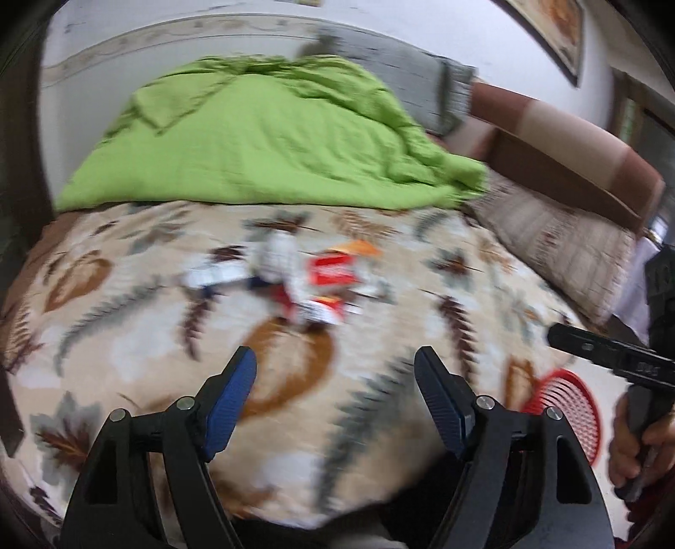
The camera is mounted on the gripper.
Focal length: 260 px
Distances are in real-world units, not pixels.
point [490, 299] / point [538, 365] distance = 6.5 in
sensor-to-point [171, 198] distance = 19.1 in
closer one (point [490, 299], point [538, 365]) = point [538, 365]
